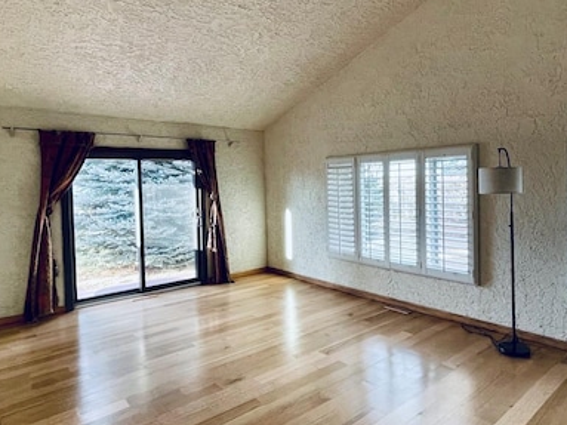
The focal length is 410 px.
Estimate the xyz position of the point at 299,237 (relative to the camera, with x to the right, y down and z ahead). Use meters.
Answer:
(0.25, 0.34, 5.76)

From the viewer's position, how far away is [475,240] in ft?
12.0

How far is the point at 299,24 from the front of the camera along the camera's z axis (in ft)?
12.3

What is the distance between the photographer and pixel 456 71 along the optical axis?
3677 mm

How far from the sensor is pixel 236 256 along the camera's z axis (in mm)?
6149

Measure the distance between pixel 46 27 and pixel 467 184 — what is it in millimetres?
3794

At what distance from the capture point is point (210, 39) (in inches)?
145

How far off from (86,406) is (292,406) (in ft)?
4.36

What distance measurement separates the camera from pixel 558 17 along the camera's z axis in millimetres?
2996

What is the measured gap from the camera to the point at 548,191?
10.4 ft

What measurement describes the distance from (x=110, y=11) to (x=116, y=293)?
336 cm

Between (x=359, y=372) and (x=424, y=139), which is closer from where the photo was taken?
(x=359, y=372)

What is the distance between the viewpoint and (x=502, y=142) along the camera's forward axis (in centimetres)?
344

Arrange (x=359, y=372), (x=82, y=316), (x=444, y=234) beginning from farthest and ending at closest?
(x=82, y=316), (x=444, y=234), (x=359, y=372)

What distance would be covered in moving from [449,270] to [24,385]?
3.61 meters

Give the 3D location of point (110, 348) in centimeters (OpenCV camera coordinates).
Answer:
(-148, 116, 368)

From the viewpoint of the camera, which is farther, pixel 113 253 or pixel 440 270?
pixel 113 253

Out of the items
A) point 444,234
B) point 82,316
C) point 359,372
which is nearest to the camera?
point 359,372

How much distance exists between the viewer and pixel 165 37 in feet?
11.7

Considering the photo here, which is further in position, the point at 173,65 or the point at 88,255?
the point at 88,255

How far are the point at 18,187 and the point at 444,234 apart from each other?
445 centimetres

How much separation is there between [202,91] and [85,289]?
2752mm

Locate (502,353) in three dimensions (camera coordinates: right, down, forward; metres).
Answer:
(1.76, 1.11, 3.21)
